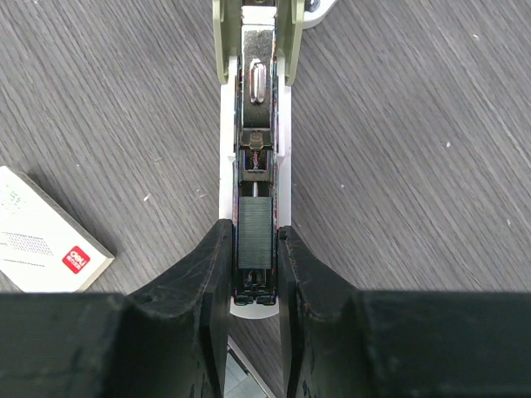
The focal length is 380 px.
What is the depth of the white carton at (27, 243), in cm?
14.1
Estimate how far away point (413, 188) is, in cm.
17.0
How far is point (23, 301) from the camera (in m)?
0.034
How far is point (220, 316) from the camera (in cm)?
10.9
